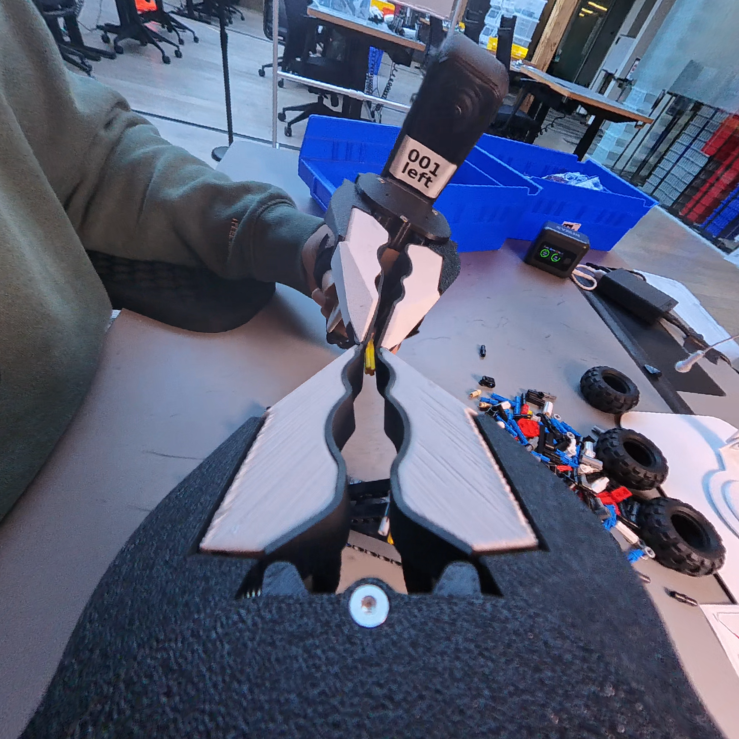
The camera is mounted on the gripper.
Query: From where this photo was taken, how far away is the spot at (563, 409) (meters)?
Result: 0.3 m
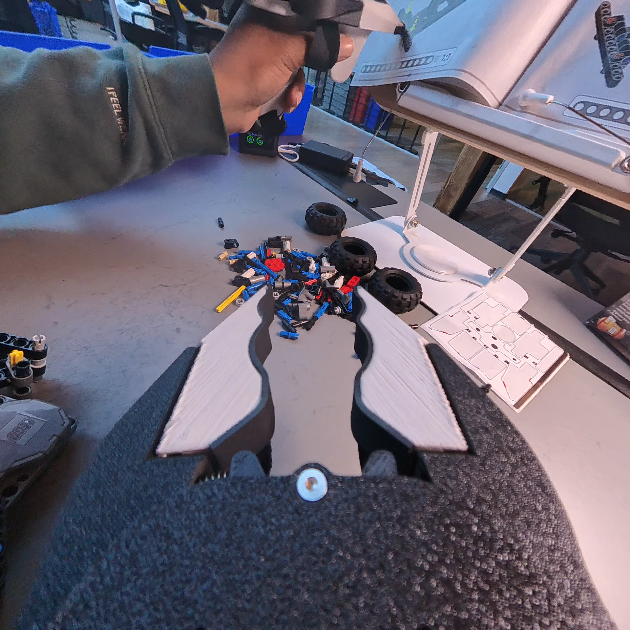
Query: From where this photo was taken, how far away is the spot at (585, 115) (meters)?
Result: 0.2 m
